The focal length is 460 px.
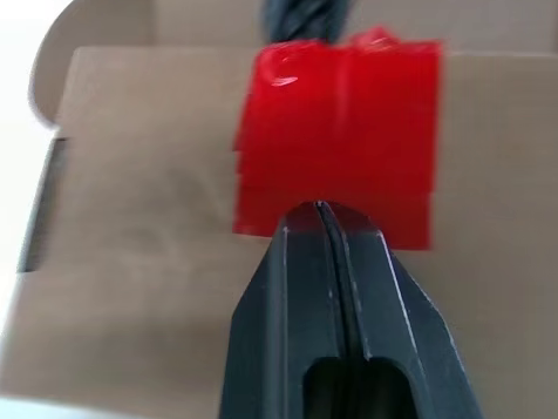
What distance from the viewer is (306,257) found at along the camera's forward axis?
7.0 centimetres

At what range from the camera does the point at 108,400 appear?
0.097m

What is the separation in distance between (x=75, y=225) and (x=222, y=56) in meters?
0.057

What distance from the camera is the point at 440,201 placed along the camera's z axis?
0.100 metres

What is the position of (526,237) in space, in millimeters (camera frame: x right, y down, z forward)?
(53, 6, 98)

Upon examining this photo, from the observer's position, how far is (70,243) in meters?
0.112

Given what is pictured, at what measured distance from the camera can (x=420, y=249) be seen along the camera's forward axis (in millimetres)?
100

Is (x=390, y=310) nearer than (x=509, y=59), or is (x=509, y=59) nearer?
(x=390, y=310)

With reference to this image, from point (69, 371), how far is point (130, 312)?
1.7 centimetres

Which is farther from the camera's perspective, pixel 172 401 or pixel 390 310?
pixel 172 401

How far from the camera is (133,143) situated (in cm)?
11.9

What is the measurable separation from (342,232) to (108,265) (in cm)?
6.0

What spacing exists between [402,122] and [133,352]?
7.6 cm

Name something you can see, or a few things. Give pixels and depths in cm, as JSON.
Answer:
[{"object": "box", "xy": [148, 259], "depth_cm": 10.8}]

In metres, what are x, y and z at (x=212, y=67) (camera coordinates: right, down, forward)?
(-0.018, -0.038, 0.122)

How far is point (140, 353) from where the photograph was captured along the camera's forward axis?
0.099 m

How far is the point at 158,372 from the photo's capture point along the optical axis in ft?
0.320
